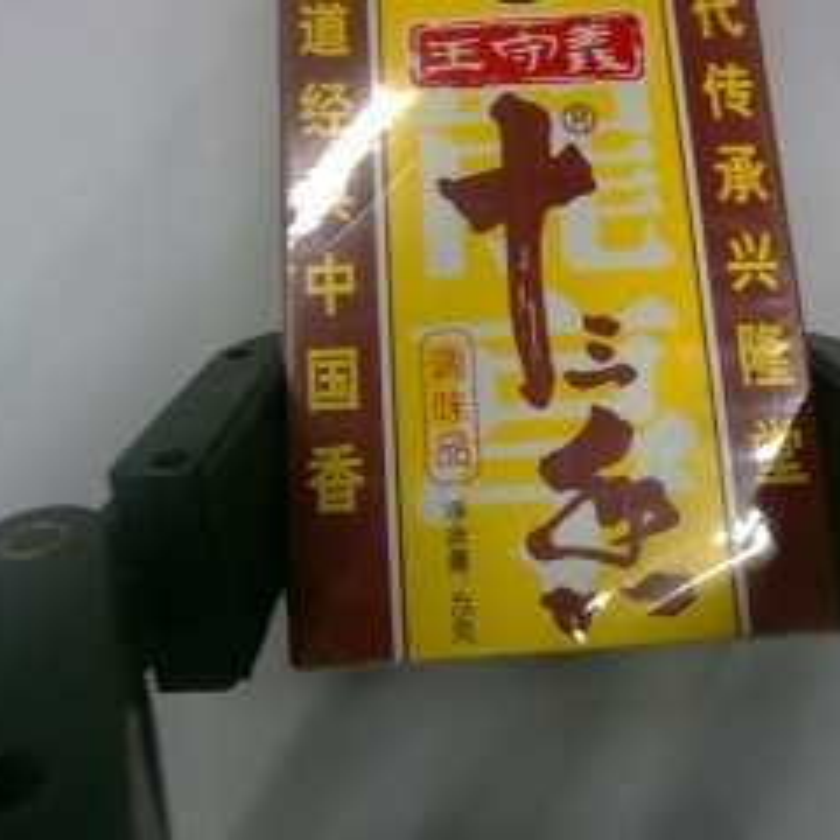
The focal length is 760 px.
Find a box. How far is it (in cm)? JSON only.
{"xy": [558, 467], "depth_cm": 7.6}
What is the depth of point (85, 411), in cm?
10.6
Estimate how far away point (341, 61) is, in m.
0.084
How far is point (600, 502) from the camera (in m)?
0.076
